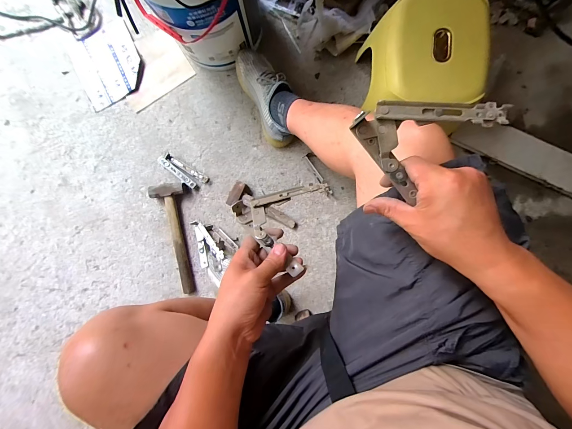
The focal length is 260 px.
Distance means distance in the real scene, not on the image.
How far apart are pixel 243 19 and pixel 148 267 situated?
0.76m

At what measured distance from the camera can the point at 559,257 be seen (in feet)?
2.58

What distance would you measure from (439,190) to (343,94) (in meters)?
0.64

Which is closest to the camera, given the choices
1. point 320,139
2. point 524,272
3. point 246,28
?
point 524,272

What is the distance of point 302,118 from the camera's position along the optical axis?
1.980ft

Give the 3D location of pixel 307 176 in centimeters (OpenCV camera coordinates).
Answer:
(6.6, -11.5, 80.6)

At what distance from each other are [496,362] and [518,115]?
0.79 meters

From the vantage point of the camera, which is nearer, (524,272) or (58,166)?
(524,272)

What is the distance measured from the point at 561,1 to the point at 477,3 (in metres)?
0.41

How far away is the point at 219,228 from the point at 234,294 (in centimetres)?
51.5

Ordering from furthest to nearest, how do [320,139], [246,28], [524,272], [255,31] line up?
[255,31] → [246,28] → [320,139] → [524,272]

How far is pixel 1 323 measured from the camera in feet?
2.84

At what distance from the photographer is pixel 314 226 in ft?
2.65

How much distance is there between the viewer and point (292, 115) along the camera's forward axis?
2.119 feet

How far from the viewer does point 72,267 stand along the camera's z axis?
835mm

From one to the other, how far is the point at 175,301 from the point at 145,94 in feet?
2.36

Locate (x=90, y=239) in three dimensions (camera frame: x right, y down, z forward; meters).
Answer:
(-0.623, 0.081, 0.841)

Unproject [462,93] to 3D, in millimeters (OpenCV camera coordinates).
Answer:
(387, -265, 580)

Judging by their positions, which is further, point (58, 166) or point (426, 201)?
point (58, 166)

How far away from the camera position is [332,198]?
804 millimetres

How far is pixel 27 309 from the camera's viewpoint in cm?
86.7

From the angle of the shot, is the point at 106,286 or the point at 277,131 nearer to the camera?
the point at 277,131

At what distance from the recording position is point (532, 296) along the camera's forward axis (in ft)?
0.80
